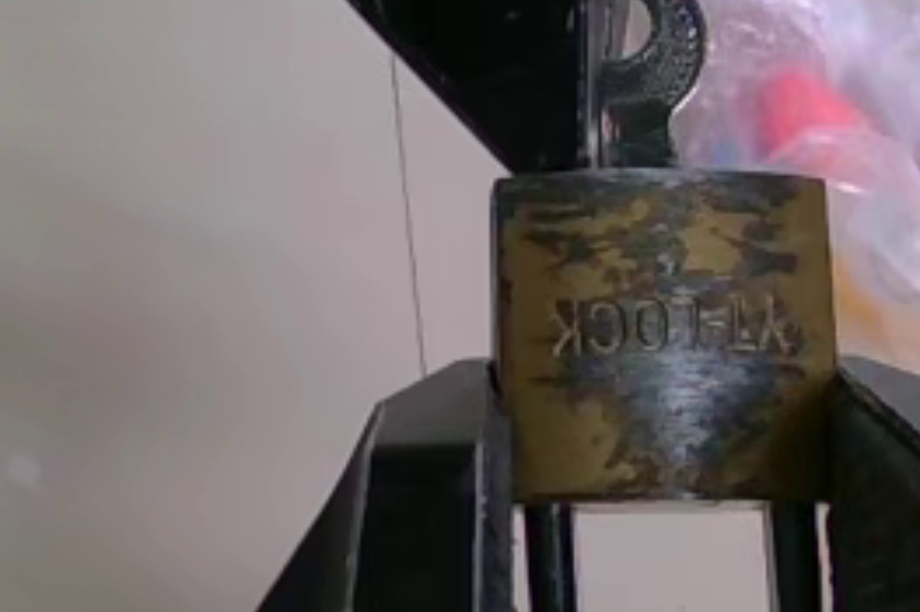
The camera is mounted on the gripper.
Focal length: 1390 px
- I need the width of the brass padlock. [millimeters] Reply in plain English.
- roughly 25 mm
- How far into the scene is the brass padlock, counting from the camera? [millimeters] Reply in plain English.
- It's roughly 100 mm from the lens.
